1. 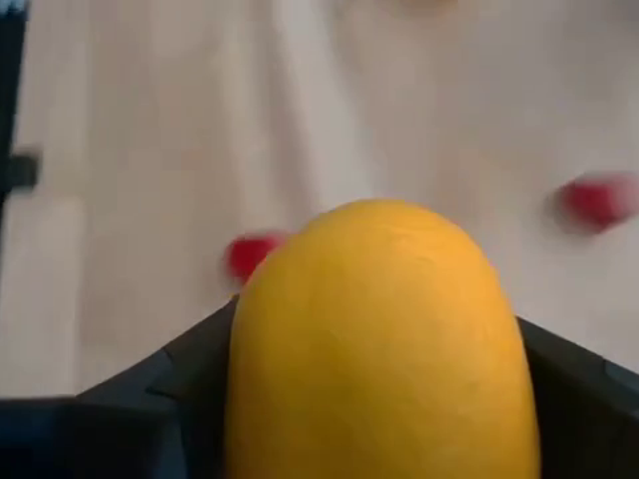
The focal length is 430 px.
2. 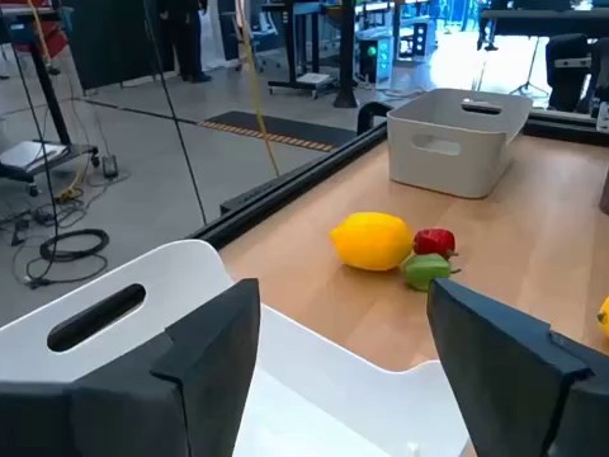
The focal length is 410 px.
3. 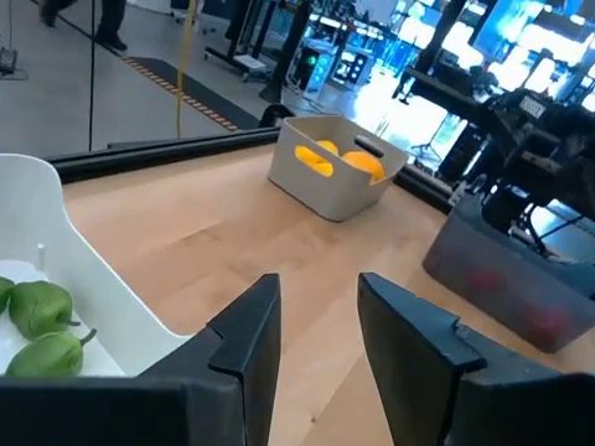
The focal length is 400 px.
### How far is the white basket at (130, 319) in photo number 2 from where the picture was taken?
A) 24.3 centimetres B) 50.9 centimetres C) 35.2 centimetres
A

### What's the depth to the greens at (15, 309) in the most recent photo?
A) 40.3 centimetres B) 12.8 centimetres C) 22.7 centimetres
C

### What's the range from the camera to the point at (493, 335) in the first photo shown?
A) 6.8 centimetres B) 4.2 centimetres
A

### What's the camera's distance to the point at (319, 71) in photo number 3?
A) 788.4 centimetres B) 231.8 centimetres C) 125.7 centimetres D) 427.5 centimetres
D

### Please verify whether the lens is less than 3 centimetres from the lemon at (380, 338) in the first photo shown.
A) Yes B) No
B

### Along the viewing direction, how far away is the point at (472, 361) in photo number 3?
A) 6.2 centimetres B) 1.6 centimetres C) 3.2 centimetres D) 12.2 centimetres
A

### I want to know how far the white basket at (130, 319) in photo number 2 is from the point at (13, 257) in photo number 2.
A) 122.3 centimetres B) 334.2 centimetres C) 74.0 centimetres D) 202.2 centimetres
D

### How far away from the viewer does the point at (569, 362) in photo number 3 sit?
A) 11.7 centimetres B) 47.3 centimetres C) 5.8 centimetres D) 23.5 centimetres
B

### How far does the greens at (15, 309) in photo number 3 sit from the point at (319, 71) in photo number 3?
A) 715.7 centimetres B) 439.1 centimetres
B

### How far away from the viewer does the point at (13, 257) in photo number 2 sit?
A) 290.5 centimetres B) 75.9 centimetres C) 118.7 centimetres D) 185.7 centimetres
D

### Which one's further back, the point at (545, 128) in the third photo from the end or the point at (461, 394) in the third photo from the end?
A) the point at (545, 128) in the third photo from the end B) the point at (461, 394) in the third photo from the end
A

